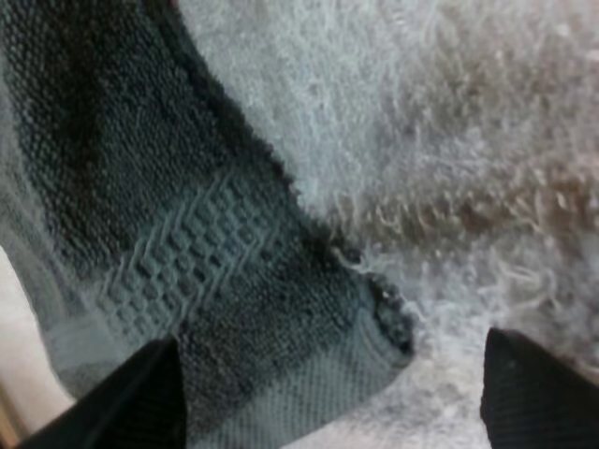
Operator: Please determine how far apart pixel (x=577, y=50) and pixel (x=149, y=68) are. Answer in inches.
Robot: 4.5in
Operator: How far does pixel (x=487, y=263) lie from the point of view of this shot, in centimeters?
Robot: 12.4cm
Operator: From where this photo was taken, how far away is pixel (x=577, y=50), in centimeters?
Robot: 9.5cm
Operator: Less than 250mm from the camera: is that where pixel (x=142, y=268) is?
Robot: yep
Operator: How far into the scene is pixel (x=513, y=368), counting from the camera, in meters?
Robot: 0.097m
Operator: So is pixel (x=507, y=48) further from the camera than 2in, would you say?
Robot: yep
